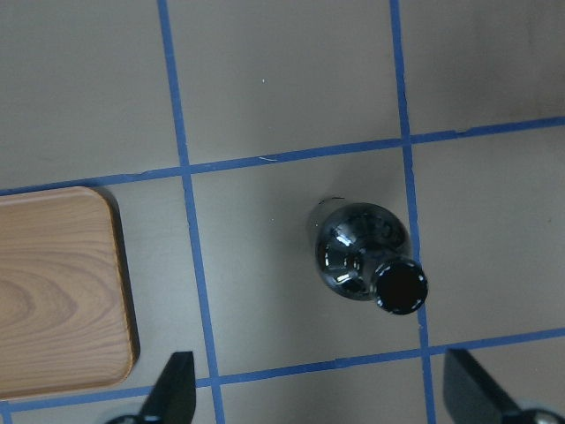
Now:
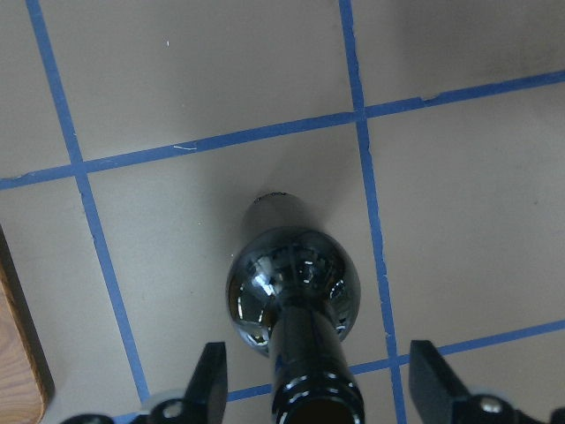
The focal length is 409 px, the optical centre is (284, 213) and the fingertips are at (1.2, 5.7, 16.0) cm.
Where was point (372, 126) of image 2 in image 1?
[415, 150]
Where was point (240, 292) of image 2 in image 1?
[326, 250]
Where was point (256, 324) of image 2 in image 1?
[340, 268]
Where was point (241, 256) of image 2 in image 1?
[323, 227]
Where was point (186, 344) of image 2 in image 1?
[254, 319]
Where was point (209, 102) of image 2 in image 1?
[290, 126]
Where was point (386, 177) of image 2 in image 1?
[424, 192]
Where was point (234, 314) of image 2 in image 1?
[322, 266]
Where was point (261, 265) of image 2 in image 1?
[341, 229]
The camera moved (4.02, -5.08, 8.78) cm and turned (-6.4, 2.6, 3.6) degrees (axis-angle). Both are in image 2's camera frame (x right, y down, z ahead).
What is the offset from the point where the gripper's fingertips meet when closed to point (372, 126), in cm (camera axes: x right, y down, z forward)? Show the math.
Match in image 1: (415, 150)
Lens distortion: small
Without the rotation = (415, 150) rotated by (6.4, -2.6, -3.6) degrees = (392, 96)
Shift in y = 96 − 126 = -30 px
Pixels from centre = 96 − 213 = -117 px
Depth = (focal length × move down − pixels from centre × move ahead) ÷ shift = (409 × (-5.08) − (-117) × 8.78) ÷ (-30) = (-2077.72 − (-1027.26)) ÷ (-30) = -1050.46 ÷ (-30) = 35.0 cm
Right of the camera = (x − centre x) × depth ÷ focal length = (372 − 284) × 35.0 ÷ 409 = 7.5 cm
Down from the camera = (y − centre y) × depth ÷ focal length = (126 − 213) × 35.0 ÷ 409 = -7.4 cm
Offset = (right, down, depth) − fingertips = (7.5, -7.4, 35.0) − (1.2, 5.7, 16.0) = (6.3, -13.1, 19.0) cm
Would closing now pinch that exact spot? no
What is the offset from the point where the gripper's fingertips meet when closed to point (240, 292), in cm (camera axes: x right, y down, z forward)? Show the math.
Match in image 1: (326, 250)
Lens distortion: small
Without the rotation = (326, 250) rotated by (6.4, -2.6, -3.6) degrees = (308, 202)
Shift in y = 202 − 292 = -90 px
Pixels from centre = 202 − 213 = -11 px
Depth = (focal length × move down − pixels from centre × move ahead) ÷ shift = (409 × (-5.08) − (-11) × 8.78) ÷ (-90) = (-2077.72 − (-96.58)) ÷ (-90) = -1981.14 ÷ (-90) = 22.0 cm
Right of the camera = (x − centre x) × depth ÷ focal length = (240 − 284) × 22.0 ÷ 409 = -2.4 cm
Down from the camera = (y − centre y) × depth ÷ focal length = (292 − 213) × 22.0 ÷ 409 = 4.2 cm
Offset = (right, down, depth) − fingertips = (-2.4, 4.2, 22.0) − (1.2, 5.7, 16.0) = (-3.6, -1.5, 6.0) cm
Would closing now pinch that exact spot? no
